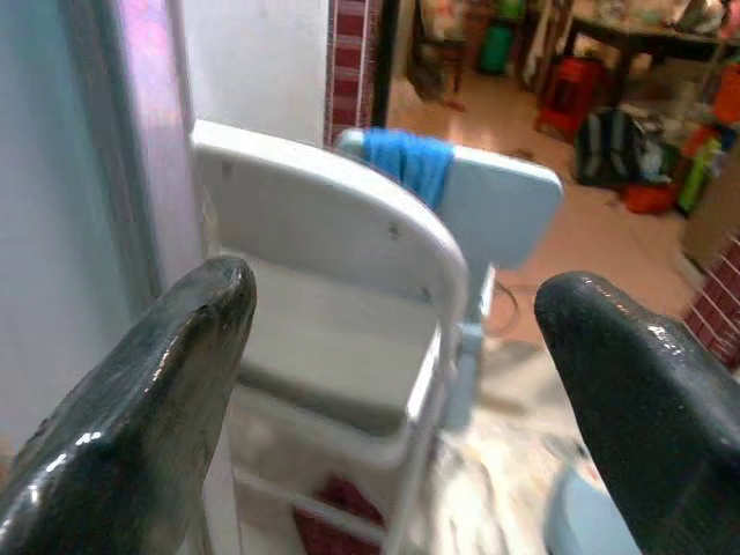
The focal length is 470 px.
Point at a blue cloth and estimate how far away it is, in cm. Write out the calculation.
Pixel: (404, 162)
Edge pixels: (360, 154), (446, 177)
Size in pixels = sqrt((446 - 360)^2 + (177 - 154)^2) = 89 px
Physical size ≈ 13.5 cm
Depth = focal length * physical size / size in pixels = 470 * 13.5 / 89 = 71.3 cm
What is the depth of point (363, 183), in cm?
39.0
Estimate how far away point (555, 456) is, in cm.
100.6
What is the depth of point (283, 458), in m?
0.876
